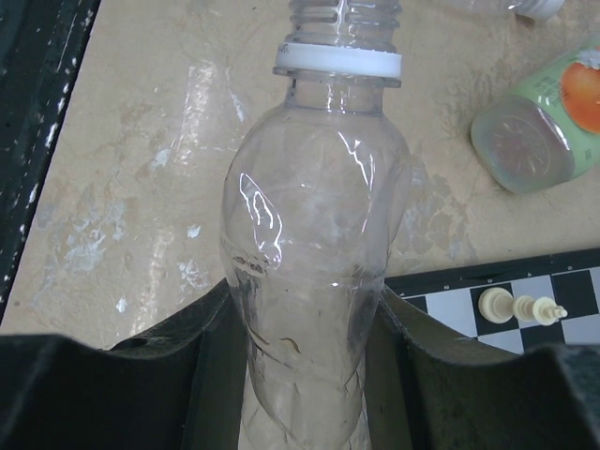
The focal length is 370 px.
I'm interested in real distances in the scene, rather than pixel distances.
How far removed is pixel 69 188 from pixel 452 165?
11.56 inches

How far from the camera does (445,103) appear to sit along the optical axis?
31.3 centimetres

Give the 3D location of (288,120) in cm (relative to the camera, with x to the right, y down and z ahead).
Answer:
(-0.4, -2.6, 8.6)

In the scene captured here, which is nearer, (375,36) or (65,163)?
(375,36)

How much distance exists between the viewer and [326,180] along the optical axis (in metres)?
0.084

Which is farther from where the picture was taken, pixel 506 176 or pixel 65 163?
pixel 506 176

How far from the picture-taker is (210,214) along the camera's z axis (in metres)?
0.270

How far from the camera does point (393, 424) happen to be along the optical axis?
8.4 cm

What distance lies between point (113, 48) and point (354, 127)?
0.271m

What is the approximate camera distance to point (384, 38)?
0.079m

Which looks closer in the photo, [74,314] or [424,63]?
[74,314]

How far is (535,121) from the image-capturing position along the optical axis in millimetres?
245

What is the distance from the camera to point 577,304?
286mm

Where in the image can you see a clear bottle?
(314, 216)

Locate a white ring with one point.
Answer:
[337,63]

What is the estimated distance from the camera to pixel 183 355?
0.066 m

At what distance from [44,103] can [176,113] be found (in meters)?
0.090

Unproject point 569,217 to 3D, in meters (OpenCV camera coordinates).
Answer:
(0.229, -0.011, 0.318)

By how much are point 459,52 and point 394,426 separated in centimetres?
33.3
